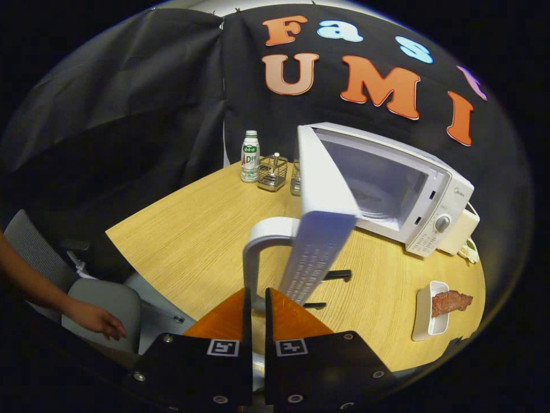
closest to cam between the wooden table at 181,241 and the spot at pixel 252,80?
the wooden table at 181,241
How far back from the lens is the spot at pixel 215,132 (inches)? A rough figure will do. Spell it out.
thirty-eight inches
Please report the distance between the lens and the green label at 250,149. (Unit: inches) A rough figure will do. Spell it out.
twenty-three inches
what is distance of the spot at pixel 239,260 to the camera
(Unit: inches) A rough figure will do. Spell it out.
fourteen inches
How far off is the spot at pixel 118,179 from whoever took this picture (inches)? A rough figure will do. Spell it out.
twenty-three inches
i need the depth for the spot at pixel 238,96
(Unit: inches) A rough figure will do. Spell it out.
thirty-four inches
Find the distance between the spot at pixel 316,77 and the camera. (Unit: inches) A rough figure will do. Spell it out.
twenty-five inches
